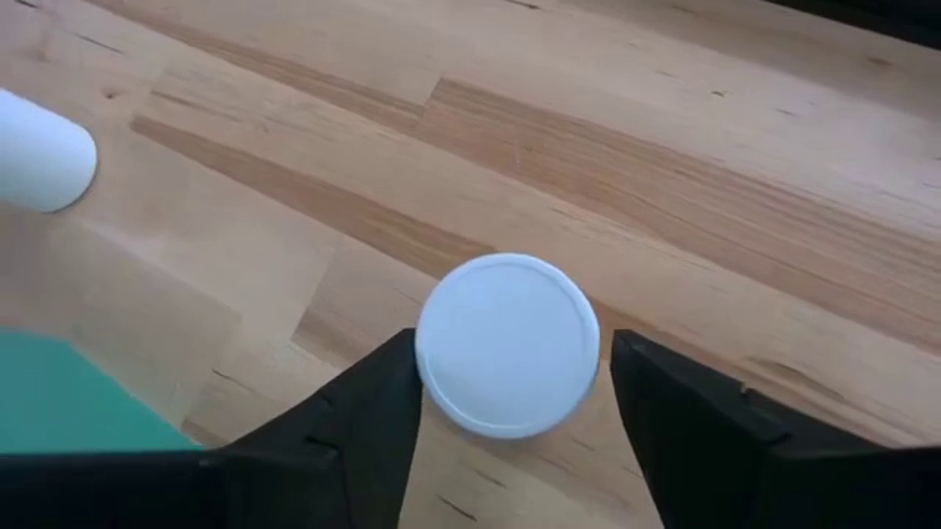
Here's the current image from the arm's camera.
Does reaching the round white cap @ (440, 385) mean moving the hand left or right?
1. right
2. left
2.
